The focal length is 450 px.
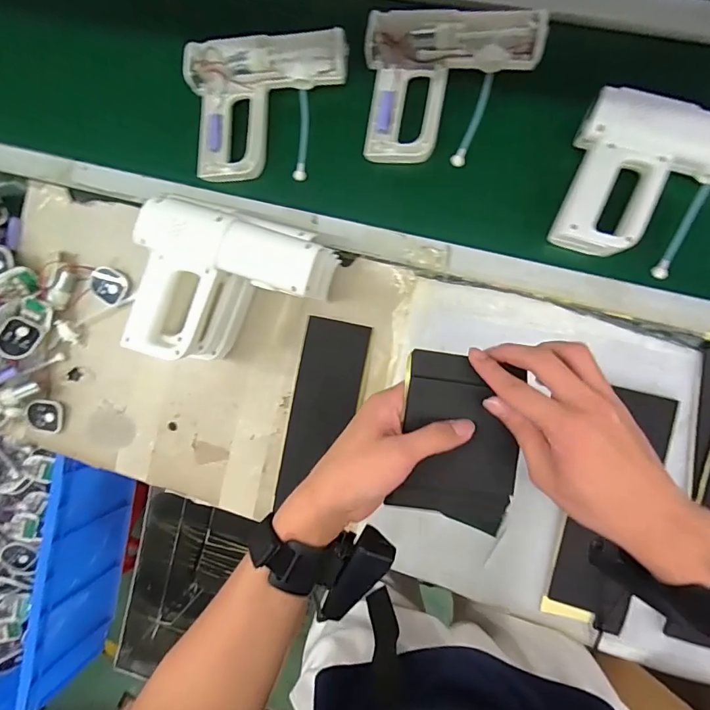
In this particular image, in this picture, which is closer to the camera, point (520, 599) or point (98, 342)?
point (520, 599)

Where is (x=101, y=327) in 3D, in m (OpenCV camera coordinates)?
(-0.387, -0.042, 0.682)

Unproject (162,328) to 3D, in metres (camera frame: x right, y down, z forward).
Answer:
(-0.233, -0.032, 0.538)

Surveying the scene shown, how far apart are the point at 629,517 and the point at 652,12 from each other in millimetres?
683

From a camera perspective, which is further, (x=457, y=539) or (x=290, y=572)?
(x=457, y=539)

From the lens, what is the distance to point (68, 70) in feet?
4.307

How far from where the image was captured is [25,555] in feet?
2.787

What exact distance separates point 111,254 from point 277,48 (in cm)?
38.6

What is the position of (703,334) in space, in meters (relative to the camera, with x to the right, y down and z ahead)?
(0.437, -0.025, 0.560)

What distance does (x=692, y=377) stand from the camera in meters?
0.543

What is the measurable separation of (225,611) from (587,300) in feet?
1.750

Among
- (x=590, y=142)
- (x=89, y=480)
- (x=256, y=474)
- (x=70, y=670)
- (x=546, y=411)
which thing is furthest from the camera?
(x=70, y=670)

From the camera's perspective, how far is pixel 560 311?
55.8 centimetres

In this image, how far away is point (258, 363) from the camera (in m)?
0.648

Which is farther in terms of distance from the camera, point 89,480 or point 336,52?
point 89,480

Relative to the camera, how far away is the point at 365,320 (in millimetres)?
619

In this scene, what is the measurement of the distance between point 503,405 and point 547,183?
575 mm

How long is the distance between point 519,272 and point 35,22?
1.512m

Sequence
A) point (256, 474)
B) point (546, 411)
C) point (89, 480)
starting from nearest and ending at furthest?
point (546, 411) < point (256, 474) < point (89, 480)

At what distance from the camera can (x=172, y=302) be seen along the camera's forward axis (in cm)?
53.3

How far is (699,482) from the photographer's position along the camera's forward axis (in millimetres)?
539

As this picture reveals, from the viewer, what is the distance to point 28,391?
0.672 metres

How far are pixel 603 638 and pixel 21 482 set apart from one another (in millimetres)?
991
